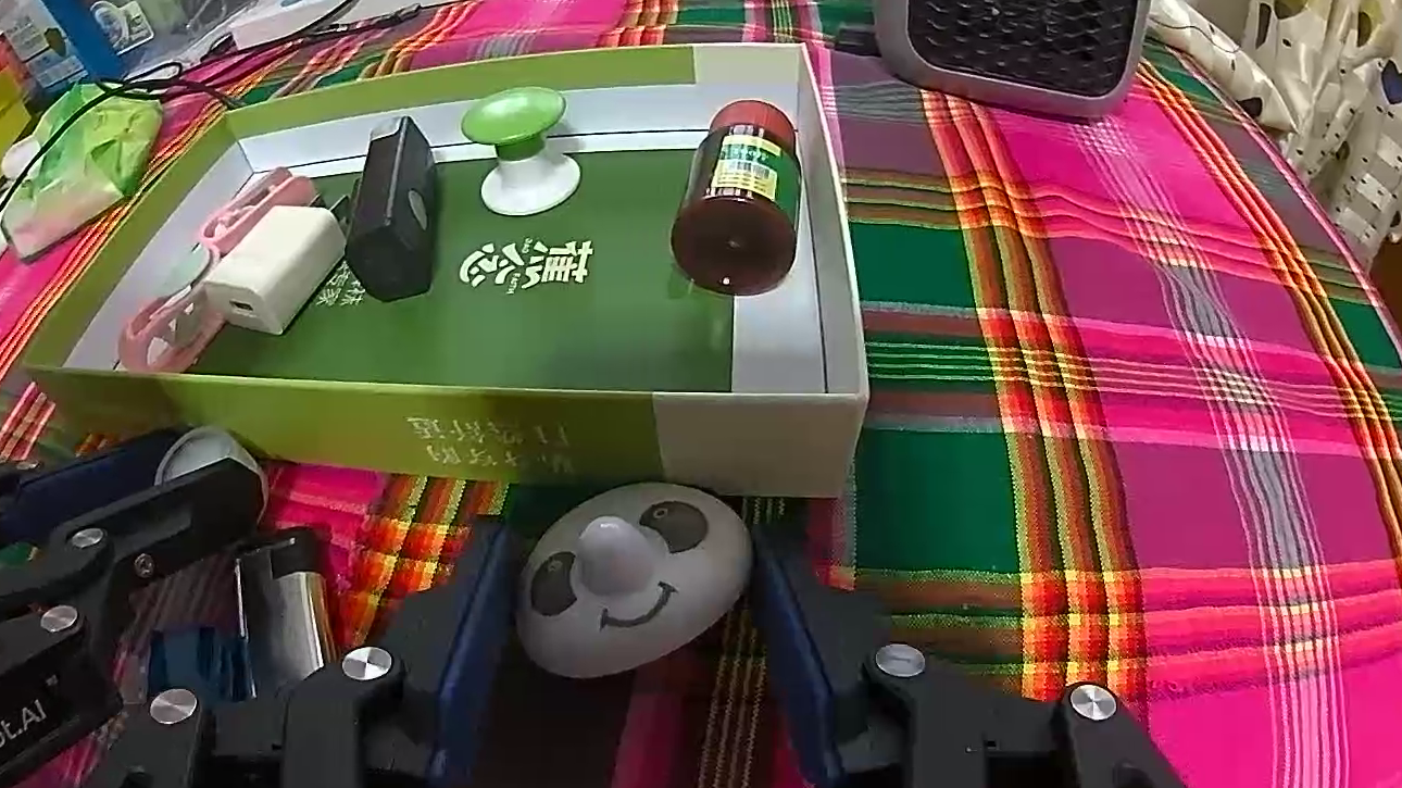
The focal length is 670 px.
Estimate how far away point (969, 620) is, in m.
0.11
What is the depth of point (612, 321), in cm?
17.4
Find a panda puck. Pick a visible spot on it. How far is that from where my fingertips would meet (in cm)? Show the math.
Where the fingertips would meet: at (630, 551), depth ≈ 12.9 cm
Panda puck: at (635, 587), depth ≈ 10.5 cm
Forward = object depth − fingertip depth = 10.5 − 12.9 = -2.4 cm
Right of the fingertips ≈ 0.1 cm
Down from the fingertips ≈ 0.0 cm
Straight-line distance = √(forward² + right² + down²) = √((-2.4)² + 0.1² + 0.0²) = 2.4 cm
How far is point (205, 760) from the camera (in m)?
0.06
